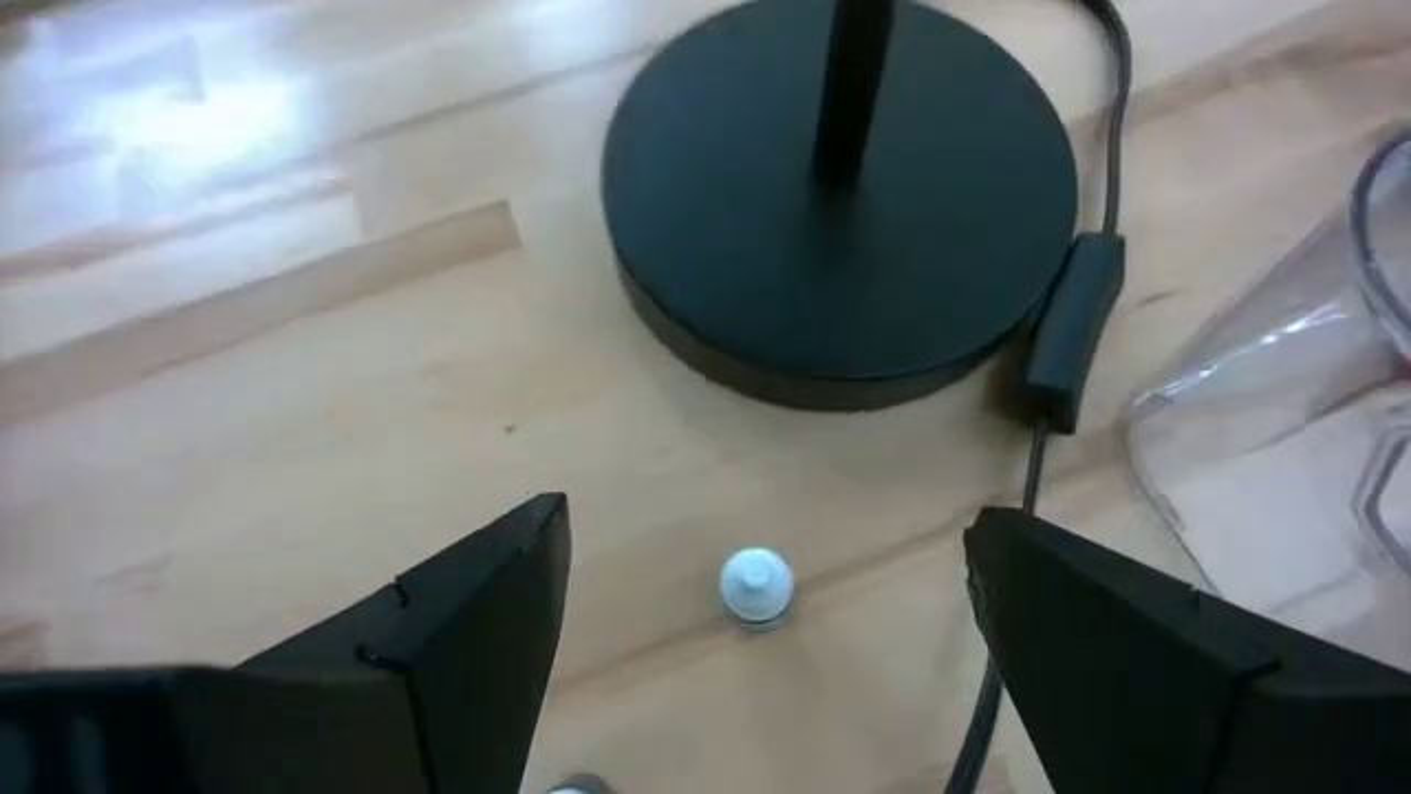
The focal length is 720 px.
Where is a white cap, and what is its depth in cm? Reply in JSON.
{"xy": [757, 576], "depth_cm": 18.3}
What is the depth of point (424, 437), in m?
0.232
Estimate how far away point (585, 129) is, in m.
0.272
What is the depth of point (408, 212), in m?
0.261
